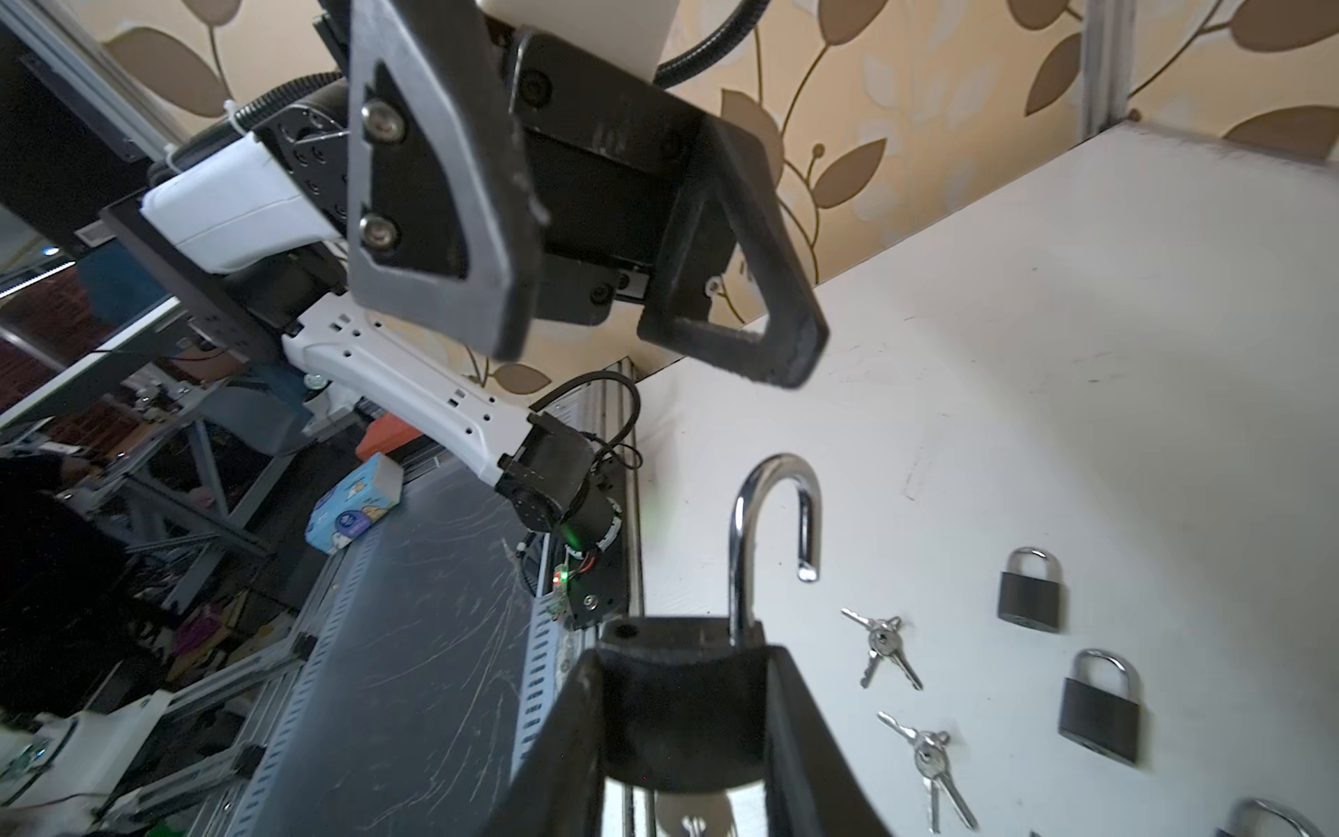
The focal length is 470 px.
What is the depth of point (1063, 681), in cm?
27.7
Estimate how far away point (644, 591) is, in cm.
45.7
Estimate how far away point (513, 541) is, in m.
0.591
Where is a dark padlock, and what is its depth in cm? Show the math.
Position in the image: (1099, 716)
Edge pixels: (1095, 751), (1112, 654)
Size in the image = √((1112 − 1095)² + (751 − 654)²) = 98 px
Real size ≈ 5.5 cm
Distance = focal length × real size / size in the image = 470 × 5.5 / 98 = 26.4 cm
